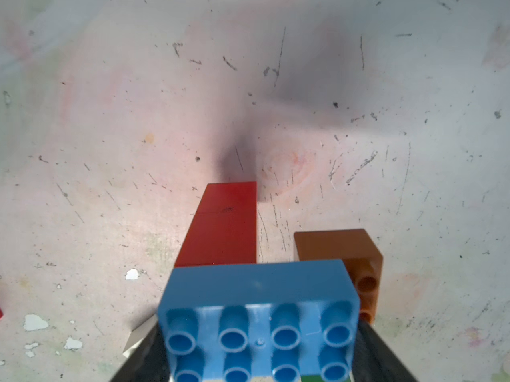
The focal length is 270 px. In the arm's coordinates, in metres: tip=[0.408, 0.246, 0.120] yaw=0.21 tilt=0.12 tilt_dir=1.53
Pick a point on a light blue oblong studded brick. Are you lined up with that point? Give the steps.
Light blue oblong studded brick: pixel (257, 305)
Spot straight below the gripper: (256, 331)
Error right in the picture ≈ -0.001 m
Error up in the picture ≈ 0.022 m
Picture right, in the arm's axes = (cos(yaw), sin(yaw)) = (cos(0.21), sin(0.21)) = (0.978, 0.208)
Picture up, in the arm's axes = (-sin(yaw), cos(yaw)) = (-0.208, 0.978)
Move = error right × picture right + error up × picture up = -0.001 × (0.978, 0.208) + 0.022 × (-0.208, 0.978) = (-0.006, 0.021) m
Target = tip + move = (0.408, 0.246) + (-0.006, 0.021) = (0.402, 0.267) m
Distance to move = √((-0.006)² + 0.021²) = 0.022 m
Lined up (within 0.02 m)? 0.022 ≥ 0.02, so no
